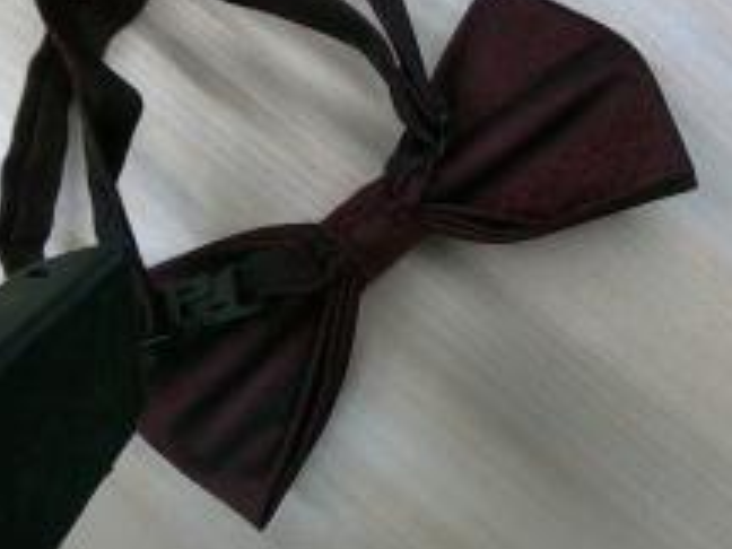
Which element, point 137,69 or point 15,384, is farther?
point 137,69

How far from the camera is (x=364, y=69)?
160mm

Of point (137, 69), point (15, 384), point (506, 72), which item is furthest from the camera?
point (137, 69)

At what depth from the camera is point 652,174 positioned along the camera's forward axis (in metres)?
0.137

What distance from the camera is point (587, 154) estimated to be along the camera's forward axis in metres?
0.140

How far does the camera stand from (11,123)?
0.169 metres

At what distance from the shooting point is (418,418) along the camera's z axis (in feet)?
0.533

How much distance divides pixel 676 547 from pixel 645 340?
0.045 m

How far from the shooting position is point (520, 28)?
14.6 centimetres

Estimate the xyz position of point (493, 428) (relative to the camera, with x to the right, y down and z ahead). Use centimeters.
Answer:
(2.8, 3.3, 16.1)

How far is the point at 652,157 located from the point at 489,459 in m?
0.073

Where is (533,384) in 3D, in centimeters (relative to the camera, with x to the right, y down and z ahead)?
(3.7, 2.4, 15.9)

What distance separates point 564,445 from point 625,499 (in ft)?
0.058

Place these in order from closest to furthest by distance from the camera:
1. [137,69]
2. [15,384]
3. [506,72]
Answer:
[15,384] → [506,72] → [137,69]

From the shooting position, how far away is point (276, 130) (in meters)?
0.163

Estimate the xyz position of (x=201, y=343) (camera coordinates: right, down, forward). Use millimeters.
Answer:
(-33, 14, 154)

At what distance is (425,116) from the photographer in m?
0.143

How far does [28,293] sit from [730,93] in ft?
0.465

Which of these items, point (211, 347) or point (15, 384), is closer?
point (15, 384)

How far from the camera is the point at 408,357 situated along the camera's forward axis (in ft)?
0.532
